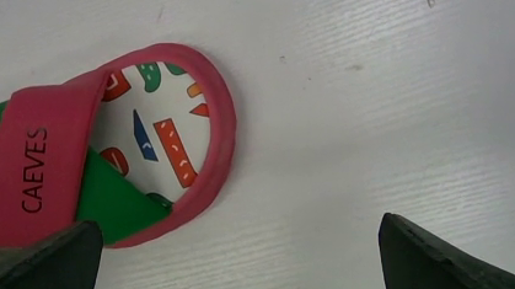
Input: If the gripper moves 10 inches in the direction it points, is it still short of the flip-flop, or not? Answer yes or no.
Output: no
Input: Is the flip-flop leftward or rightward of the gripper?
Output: left
